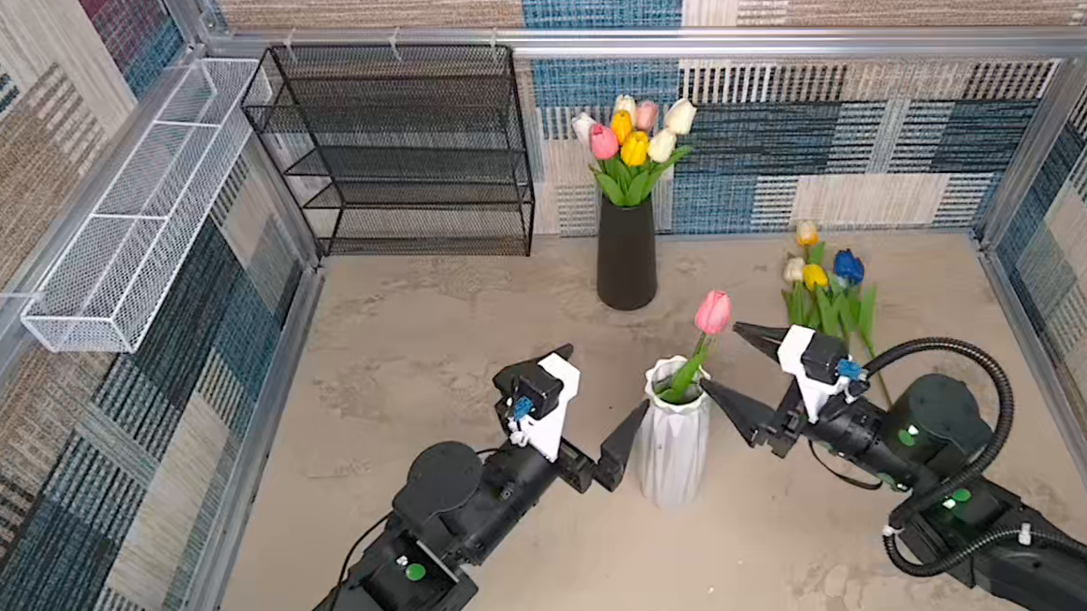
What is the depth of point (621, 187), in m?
0.97
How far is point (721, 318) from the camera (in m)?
0.74
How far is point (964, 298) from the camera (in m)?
1.16
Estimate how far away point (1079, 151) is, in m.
1.04
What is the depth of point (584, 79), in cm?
105.0
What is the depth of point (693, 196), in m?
1.22
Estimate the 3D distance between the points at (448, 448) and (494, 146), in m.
0.70
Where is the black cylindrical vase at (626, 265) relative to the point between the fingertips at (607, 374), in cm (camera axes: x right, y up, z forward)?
1.9, 13.1, 43.6
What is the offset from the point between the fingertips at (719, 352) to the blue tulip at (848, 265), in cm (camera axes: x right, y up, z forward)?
26.6, 11.1, 45.2
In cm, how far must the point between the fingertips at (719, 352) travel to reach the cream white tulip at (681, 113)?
38.9
